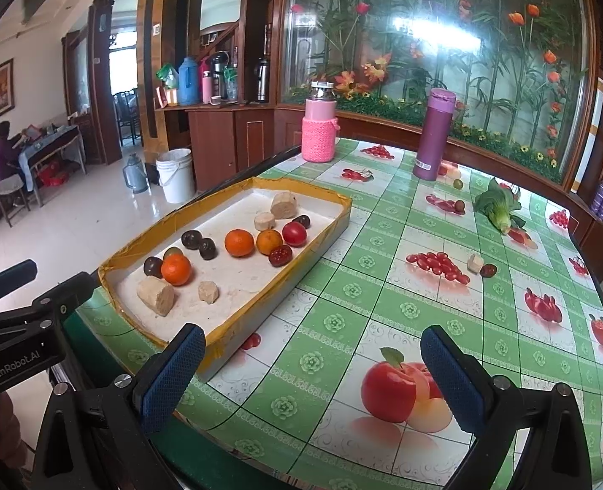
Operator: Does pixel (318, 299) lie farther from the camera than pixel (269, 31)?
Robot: No.
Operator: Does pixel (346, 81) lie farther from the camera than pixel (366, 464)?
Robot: Yes.
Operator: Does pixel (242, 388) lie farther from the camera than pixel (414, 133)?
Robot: No.
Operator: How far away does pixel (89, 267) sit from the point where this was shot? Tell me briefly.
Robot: Roughly 127.6 centimeters.
